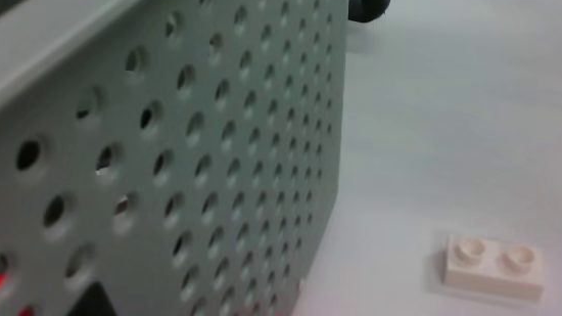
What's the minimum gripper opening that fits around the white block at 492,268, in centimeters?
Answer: That'd be about 1.8 cm.
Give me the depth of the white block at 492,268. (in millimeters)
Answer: It's 211 mm away.
